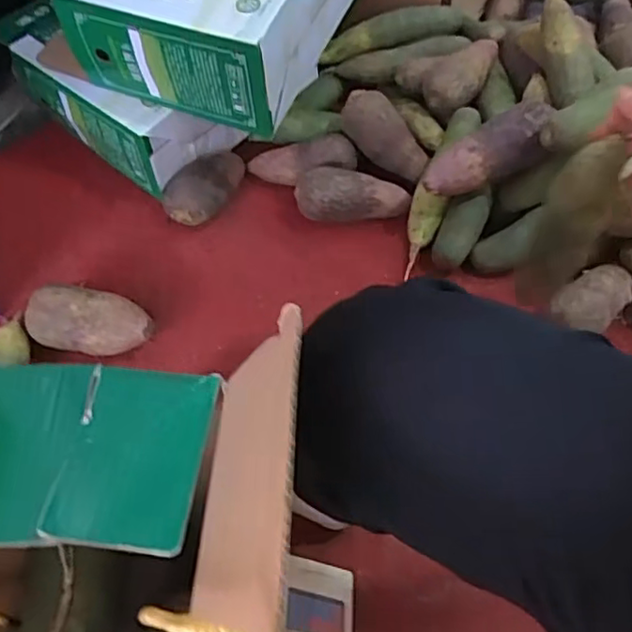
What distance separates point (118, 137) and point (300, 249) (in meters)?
0.285

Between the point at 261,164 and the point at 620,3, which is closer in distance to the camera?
the point at 261,164

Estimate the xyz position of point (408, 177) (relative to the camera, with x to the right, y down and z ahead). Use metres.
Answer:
(0.139, -0.208, 0.920)

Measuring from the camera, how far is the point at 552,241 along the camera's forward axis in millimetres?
586

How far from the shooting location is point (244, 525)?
0.241 metres

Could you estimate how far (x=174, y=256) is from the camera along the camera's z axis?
0.853 metres

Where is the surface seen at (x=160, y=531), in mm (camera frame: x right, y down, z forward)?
(-69, 95, 280)

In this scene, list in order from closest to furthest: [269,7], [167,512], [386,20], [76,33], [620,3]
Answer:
1. [167,512]
2. [269,7]
3. [76,33]
4. [386,20]
5. [620,3]

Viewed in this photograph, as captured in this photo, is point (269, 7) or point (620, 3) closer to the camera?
point (269, 7)

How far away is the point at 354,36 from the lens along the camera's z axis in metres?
1.000

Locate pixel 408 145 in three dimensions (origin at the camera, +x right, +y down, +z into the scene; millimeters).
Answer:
(134, -247, 887)

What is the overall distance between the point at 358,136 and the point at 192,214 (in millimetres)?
259

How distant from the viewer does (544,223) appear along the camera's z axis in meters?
0.569

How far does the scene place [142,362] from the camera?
75.5 centimetres

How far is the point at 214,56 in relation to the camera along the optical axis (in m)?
0.702

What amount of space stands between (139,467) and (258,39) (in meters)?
0.522

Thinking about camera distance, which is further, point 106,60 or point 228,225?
point 228,225

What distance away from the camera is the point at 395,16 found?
99.0cm

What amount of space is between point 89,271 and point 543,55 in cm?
72.4

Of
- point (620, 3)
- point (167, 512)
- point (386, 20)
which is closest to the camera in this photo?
point (167, 512)

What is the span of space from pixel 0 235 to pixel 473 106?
0.681m

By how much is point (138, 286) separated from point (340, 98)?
0.488 metres

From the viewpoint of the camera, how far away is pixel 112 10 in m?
0.703
